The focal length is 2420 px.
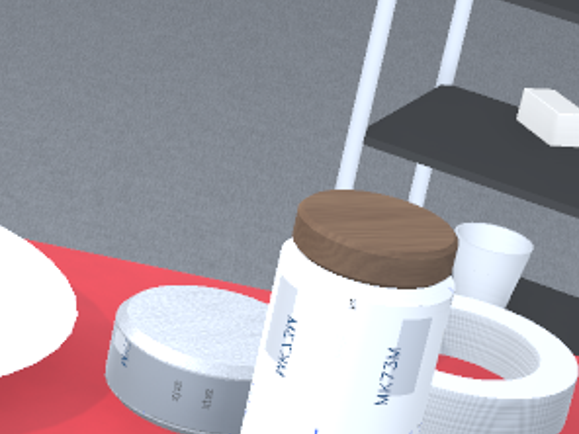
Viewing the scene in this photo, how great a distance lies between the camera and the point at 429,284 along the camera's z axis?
90.3 centimetres

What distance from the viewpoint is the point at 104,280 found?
1.13 metres

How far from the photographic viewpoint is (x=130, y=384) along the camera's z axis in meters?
1.00

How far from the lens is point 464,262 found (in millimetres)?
2801

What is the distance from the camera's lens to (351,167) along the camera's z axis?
2683mm

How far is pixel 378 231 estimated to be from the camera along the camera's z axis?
90.7 centimetres

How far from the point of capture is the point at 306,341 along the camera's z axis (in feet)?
2.97

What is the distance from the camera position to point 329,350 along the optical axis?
0.90 metres

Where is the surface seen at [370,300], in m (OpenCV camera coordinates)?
(0.030, 0.030, 0.894)

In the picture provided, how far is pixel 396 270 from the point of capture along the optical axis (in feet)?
2.93
